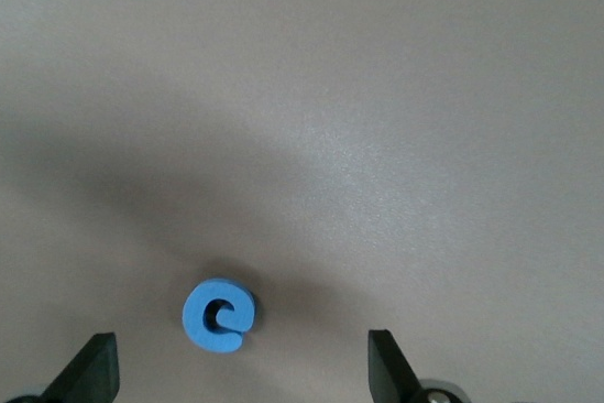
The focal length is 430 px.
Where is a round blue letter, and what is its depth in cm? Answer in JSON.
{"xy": [218, 317], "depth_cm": 19.0}
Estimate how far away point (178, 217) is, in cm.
19.5
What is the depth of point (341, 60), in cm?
19.4
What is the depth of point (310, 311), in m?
0.198
